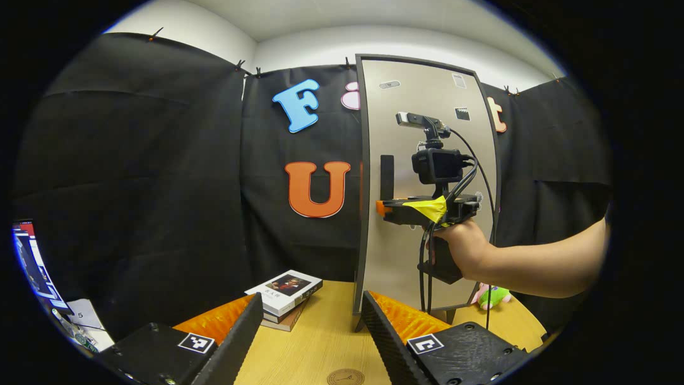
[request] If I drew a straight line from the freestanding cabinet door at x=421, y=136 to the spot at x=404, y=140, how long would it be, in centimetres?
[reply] About 4.4 centimetres.
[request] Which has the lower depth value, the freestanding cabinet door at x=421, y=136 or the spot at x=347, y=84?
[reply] The freestanding cabinet door at x=421, y=136.
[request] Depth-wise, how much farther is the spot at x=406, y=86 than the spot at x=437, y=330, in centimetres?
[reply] About 35.8 centimetres.
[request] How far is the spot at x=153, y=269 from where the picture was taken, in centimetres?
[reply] About 40.0 centimetres.
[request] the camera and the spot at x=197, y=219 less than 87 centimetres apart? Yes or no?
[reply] Yes.
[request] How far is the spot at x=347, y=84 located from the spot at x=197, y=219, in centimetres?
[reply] About 102.0 centimetres.
